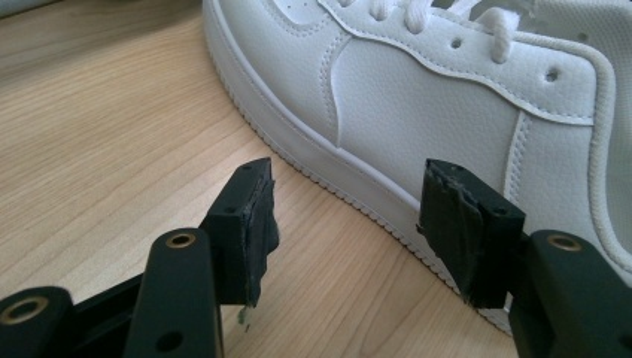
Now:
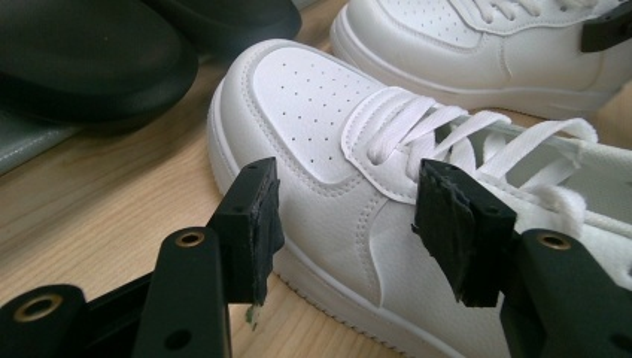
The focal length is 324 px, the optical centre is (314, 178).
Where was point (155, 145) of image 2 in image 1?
[156, 14]
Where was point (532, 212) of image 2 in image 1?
[475, 35]
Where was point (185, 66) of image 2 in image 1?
out of view
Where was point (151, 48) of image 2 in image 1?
out of view
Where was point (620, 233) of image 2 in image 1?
[547, 45]
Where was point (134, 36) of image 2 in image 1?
out of view
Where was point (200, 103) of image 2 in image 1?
out of view
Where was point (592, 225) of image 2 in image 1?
[525, 42]
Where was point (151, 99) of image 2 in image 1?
out of view
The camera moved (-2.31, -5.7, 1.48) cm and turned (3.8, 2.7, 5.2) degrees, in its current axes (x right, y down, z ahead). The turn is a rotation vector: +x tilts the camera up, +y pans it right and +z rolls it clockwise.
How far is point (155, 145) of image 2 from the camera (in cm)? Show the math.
Match in image 1: (156, 14)
Lens distortion: small
With the camera's turn undone = (156, 14) rotated by (-3.8, -2.7, -5.2) degrees = (128, 52)
Disparity in y = 52 - 145 = -93 px
Pixels from centre = 52 - 178 = -126 px
Depth = (focal length * move down - pixels from centre * move ahead) / disparity = (324 * (-5.7) - (-126) * 1.48) / (-93) = (-1846.8 - (-186.48)) / (-93) = -1660.32 / (-93) = 17.9 cm
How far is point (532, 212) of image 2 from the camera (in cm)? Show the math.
Match in image 1: (475, 35)
Lens distortion: small
With the camera's turn undone = (475, 35) rotated by (-3.8, -2.7, -5.2) degrees = (440, 50)
Disparity in y = 50 - 212 = -162 px
Pixels from centre = 50 - 178 = -128 px
Depth = (focal length * move down - pixels from centre * move ahead) / disparity = (324 * (-5.7) - (-128) * 1.48) / (-162) = (-1846.8 - (-189.44)) / (-162) = -1657.36 / (-162) = 10.2 cm
